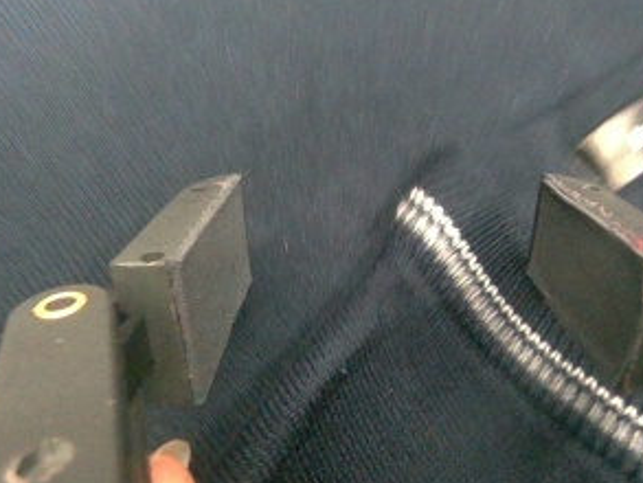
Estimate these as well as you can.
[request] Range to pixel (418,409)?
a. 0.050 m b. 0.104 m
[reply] b
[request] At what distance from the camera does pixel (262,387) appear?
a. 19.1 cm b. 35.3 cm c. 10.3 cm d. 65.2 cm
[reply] c
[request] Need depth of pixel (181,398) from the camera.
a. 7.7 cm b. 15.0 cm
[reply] a
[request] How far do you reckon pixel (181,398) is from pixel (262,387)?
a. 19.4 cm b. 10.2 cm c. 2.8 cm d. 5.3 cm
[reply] c
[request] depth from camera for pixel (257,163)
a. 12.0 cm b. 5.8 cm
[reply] a
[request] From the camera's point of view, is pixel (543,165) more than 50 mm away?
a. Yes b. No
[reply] a
